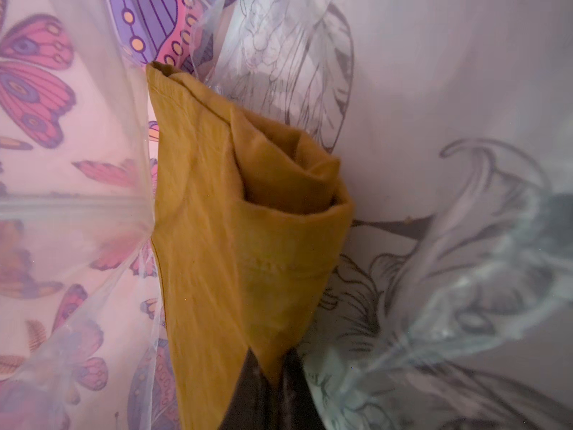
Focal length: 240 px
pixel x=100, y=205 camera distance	46.1 cm
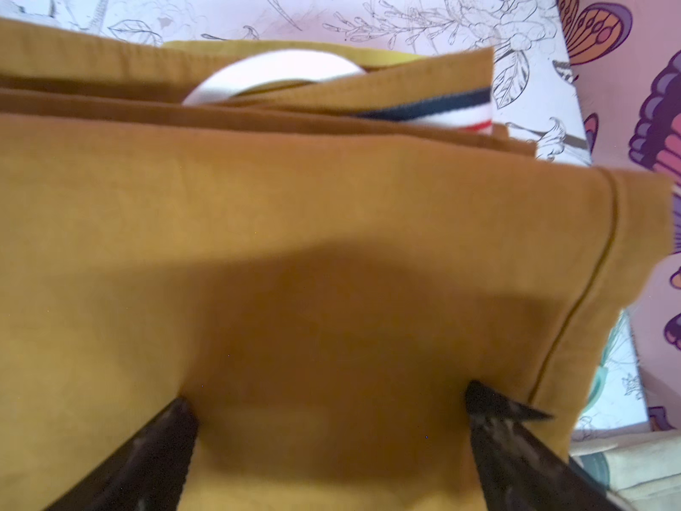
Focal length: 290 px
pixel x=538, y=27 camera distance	30.8 cm
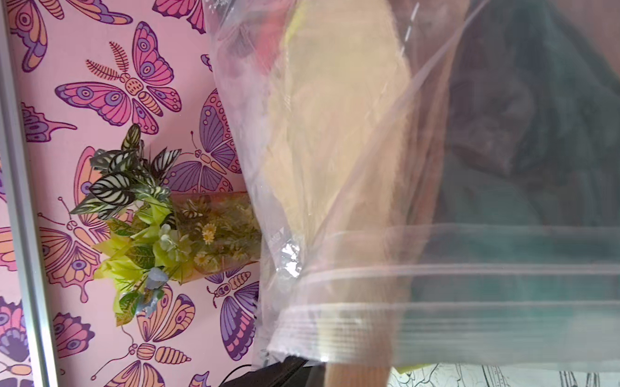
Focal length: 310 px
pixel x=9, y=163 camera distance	57.9 cm
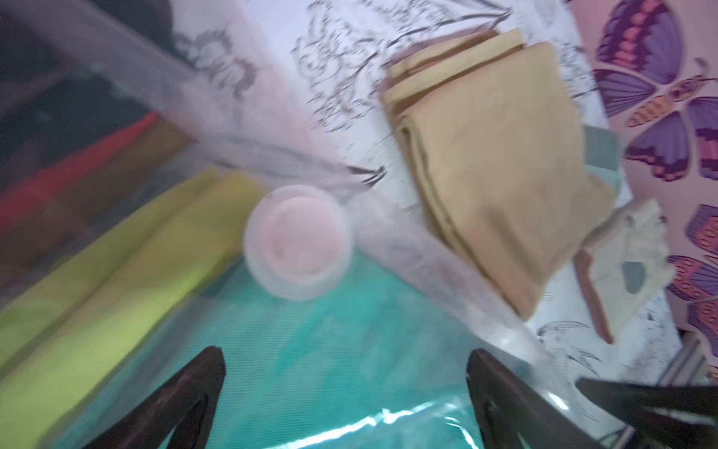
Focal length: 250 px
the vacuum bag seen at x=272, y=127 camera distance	23.1 cm
